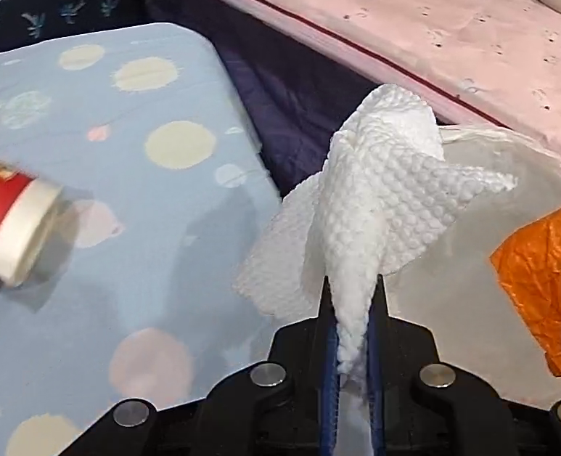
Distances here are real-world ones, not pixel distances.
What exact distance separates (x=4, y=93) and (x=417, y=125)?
1.266ft

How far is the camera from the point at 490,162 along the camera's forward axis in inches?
14.02

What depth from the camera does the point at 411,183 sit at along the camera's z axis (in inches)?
5.25

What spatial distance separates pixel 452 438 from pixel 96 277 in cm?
23.7

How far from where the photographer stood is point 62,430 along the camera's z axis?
19.9 centimetres

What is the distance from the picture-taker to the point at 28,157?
30.8cm

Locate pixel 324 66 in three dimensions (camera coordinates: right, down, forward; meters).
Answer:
(0.060, -0.234, 0.617)

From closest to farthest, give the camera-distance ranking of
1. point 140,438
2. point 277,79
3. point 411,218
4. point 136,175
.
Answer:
point 140,438
point 411,218
point 136,175
point 277,79

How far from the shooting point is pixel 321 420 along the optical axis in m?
0.075

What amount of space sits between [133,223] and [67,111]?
0.140m

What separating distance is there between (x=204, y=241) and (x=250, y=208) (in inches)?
1.58

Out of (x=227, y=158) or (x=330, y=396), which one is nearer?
(x=330, y=396)

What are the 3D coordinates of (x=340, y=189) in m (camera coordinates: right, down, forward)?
(0.018, -0.011, 0.132)

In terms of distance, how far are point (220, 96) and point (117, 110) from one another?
0.303 ft

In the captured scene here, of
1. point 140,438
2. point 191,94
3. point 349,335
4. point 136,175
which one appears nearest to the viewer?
point 140,438

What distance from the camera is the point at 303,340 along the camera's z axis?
0.317ft

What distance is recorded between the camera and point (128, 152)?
320 mm

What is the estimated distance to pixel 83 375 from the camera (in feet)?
0.721

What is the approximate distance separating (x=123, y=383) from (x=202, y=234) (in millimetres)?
107

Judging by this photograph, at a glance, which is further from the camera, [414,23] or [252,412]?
[414,23]

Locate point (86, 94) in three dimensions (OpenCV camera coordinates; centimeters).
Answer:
(-17.6, -11.1, 35.8)

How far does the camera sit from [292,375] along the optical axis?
8.5 cm

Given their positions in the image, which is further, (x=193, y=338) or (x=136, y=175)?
(x=136, y=175)
